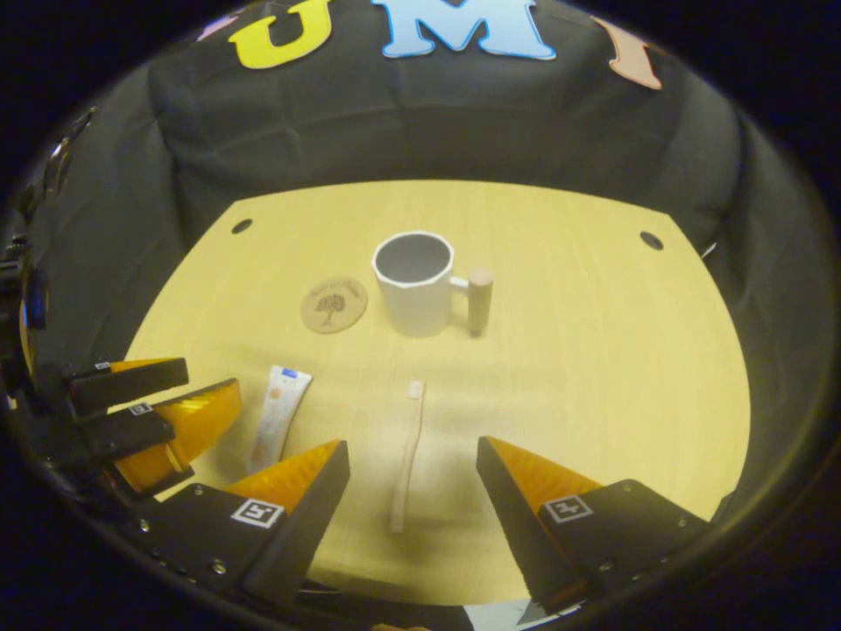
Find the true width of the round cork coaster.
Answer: around 8.5 centimeters
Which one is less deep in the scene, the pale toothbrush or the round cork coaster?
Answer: the pale toothbrush
